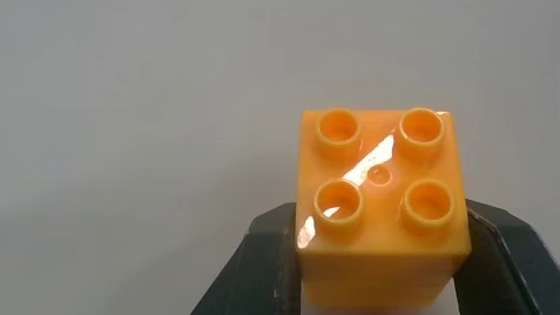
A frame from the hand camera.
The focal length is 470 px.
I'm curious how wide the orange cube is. 3.1 cm
